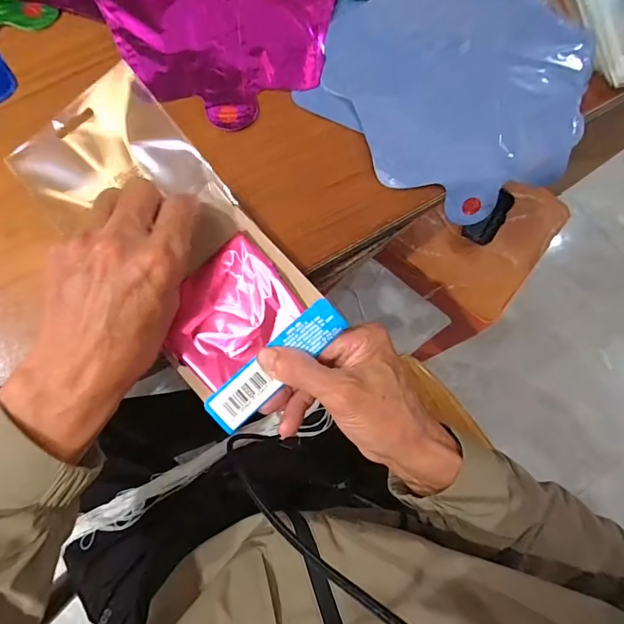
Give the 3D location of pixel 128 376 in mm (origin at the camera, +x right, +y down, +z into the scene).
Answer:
(-109, 38, 242)

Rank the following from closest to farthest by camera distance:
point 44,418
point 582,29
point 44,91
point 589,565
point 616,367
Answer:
point 44,418
point 589,565
point 44,91
point 582,29
point 616,367

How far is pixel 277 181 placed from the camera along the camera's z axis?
0.342m

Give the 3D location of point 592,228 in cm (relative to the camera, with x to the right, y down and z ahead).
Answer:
(84.3, -25.4, 130.0)

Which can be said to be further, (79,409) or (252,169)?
(252,169)

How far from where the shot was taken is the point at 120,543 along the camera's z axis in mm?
484

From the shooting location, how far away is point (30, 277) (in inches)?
12.07

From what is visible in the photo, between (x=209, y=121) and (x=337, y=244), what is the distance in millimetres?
148

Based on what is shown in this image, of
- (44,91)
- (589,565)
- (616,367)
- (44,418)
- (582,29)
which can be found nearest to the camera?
(44,418)

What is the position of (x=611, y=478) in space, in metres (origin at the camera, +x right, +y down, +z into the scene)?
(0.828, 0.460, 1.211)

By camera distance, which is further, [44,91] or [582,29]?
[582,29]

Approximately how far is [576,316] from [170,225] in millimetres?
1324

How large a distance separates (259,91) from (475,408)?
3.638 ft

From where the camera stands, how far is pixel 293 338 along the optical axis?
0.294 m

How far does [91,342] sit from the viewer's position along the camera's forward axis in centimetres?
22.6

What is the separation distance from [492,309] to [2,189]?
0.679 meters

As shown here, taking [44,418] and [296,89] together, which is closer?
[44,418]

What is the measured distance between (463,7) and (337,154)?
7.51 inches

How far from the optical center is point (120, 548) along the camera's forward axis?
48.1 centimetres

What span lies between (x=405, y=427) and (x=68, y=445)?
0.201 m

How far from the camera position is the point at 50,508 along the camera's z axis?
0.219 meters

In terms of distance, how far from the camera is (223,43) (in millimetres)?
356

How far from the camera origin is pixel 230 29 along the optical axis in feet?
1.174
